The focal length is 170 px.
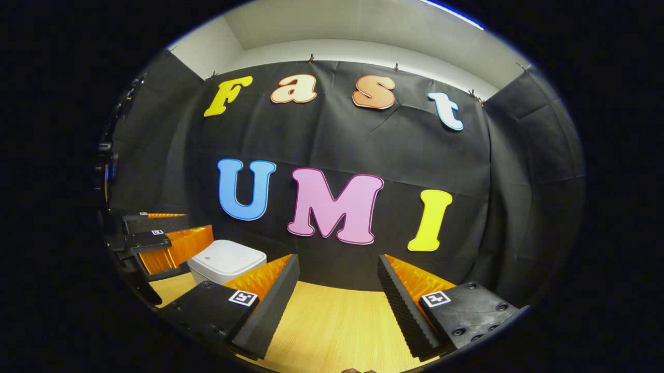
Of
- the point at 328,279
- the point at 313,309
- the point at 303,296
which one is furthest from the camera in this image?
the point at 328,279

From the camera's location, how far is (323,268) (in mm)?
647

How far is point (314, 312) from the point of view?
0.469m

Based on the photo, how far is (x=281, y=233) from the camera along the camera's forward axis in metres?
0.647

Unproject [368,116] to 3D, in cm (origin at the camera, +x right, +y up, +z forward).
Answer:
(13.8, 36.2, 62.3)

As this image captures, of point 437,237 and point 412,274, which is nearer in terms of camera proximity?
point 412,274

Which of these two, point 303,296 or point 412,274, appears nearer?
point 412,274

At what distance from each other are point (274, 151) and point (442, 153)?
0.721 meters

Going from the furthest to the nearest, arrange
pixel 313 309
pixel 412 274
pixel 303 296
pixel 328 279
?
1. pixel 328 279
2. pixel 303 296
3. pixel 313 309
4. pixel 412 274

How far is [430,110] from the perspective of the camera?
61.6 cm

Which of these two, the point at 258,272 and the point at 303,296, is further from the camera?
the point at 303,296

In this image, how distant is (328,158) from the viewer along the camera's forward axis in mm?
616

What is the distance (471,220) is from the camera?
564 millimetres

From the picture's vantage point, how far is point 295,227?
0.632m

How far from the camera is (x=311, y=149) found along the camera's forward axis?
24.58 inches

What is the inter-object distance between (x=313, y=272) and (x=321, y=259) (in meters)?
0.100

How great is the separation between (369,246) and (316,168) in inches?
15.96

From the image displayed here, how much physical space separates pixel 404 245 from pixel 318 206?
1.265 feet

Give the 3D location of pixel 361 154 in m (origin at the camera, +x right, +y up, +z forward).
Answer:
(0.098, 0.160, 0.608)

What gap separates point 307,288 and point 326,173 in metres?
0.598

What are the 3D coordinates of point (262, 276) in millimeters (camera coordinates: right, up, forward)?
(-52, -68, 94)

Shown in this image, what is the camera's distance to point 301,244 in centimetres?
64.1

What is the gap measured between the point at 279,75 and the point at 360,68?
440 millimetres
